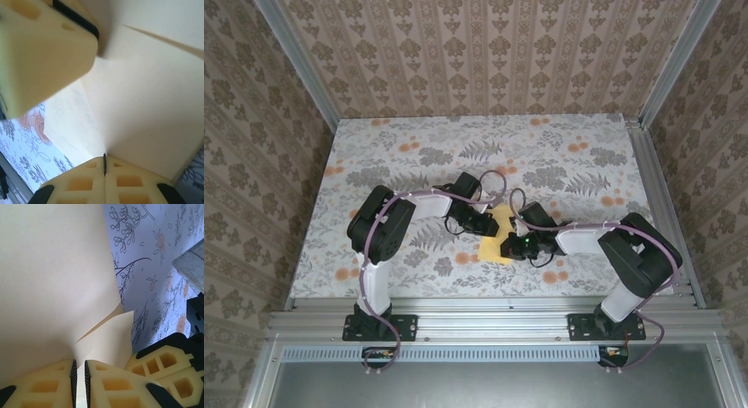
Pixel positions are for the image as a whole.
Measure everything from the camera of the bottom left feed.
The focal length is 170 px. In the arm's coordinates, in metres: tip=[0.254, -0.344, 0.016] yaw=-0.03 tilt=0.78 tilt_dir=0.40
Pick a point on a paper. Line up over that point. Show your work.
Paper: at (25, 280)
Going straight down, the gripper lands at: (76, 364)
Gap right in the picture ≈ -0.028 m
Gap up in the picture ≈ 0.049 m
Picture right, in the arm's axes = (cos(yaw), sin(yaw)) = (cos(-0.03), sin(-0.03)) = (1.000, -0.030)
Picture up, in the arm's axes = (-sin(yaw), cos(yaw)) = (0.030, 1.000)
Move = gap right × picture right + gap up × picture up = -0.028 × (1.000, -0.030) + 0.049 × (0.030, 1.000) = (-0.027, 0.050) m
Target = tip + move = (0.254, -0.344) + (-0.027, 0.050) = (0.227, -0.294) m
Length of the move = √((-0.027)² + 0.050²) = 0.057 m
Lined up before moving (within 0.02 m)? 0.057 ≥ 0.02, so no
